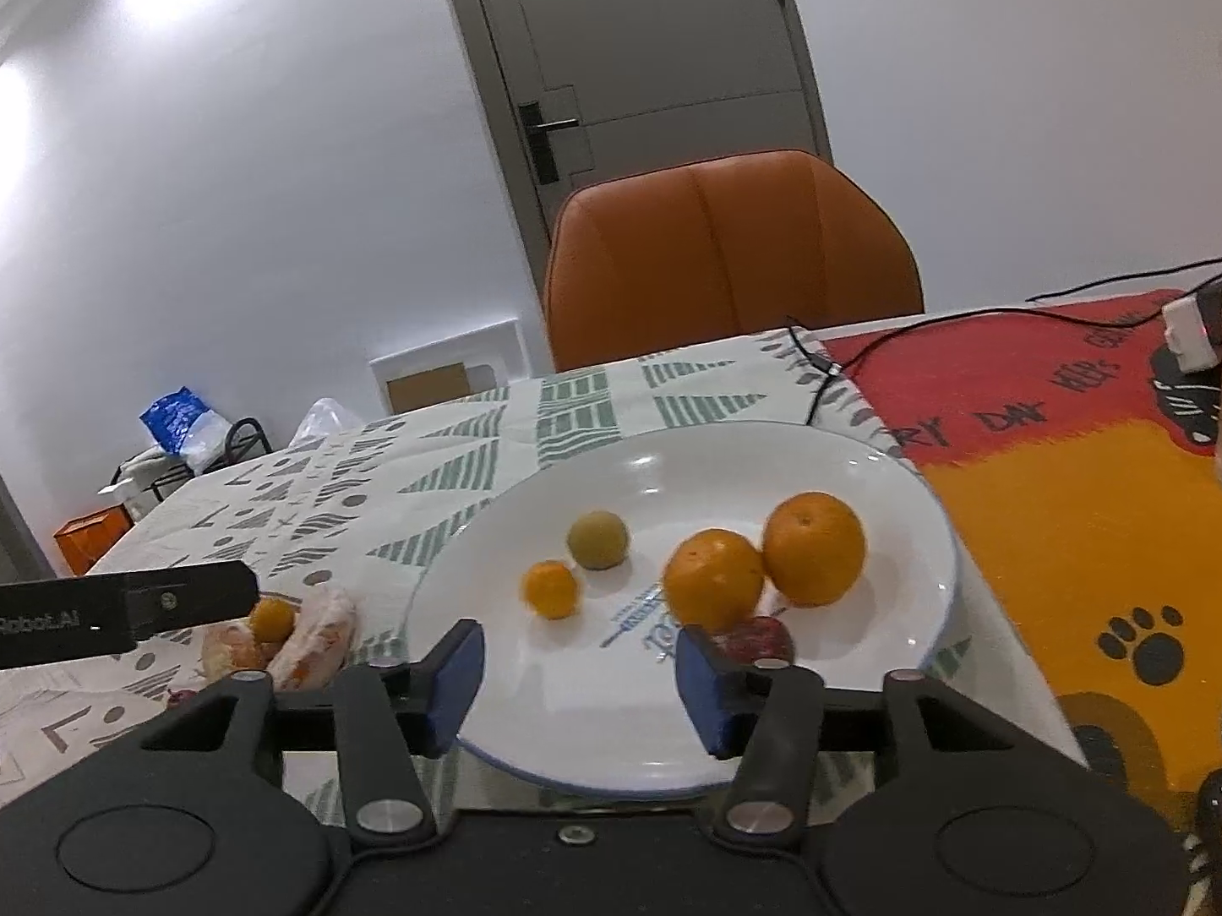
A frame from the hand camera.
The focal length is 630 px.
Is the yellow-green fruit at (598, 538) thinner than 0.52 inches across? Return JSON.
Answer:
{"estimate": false}
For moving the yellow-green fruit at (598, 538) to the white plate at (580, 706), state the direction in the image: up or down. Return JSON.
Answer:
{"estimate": "down"}
